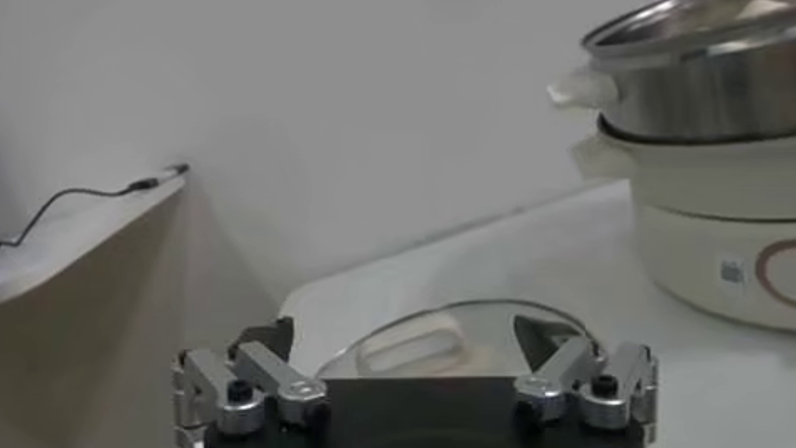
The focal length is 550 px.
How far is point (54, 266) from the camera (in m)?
0.49
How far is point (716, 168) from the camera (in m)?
0.35
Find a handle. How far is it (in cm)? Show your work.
Position in the image: (584, 91)
Endpoints: (551, 86), (616, 86)
Size in pixels = 616 - 551 = 65 px
Physical size ≈ 5.3 cm
Depth = focal length × physical size / size in pixels = 550 × 5.3 / 65 = 44.8 cm
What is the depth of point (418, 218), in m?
0.76
